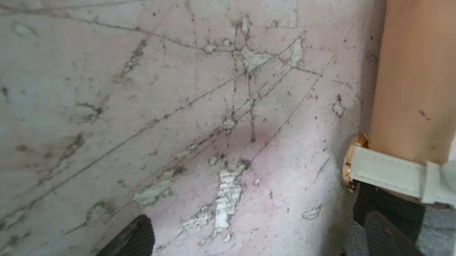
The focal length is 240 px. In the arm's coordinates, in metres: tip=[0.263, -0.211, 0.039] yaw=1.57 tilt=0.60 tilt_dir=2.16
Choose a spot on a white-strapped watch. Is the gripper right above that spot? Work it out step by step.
White-strapped watch: at (452, 183)
Where the gripper would land: (233, 196)
Offset right in the image ≈ 0.084 m
Offset up in the image ≈ 0.009 m
Image right, in the arm's axes = (cos(yaw), sin(yaw)) = (cos(1.57), sin(1.57)) = (0.001, 1.000)
Image up, in the arm's axes = (-sin(yaw), cos(yaw)) = (-1.000, 0.001)
Move = offset right × image right + offset up × image up = 0.084 × (0.001, 1.000) + 0.009 × (-1.000, 0.001) = (-0.009, 0.084) m
Target = tip + move = (0.263, -0.211) + (-0.009, 0.084) = (0.254, -0.127) m
Distance to move = √((-0.009)² + 0.084²) = 0.084 m
Lined up (within 0.02 m)? 0.084 ≥ 0.02, so no
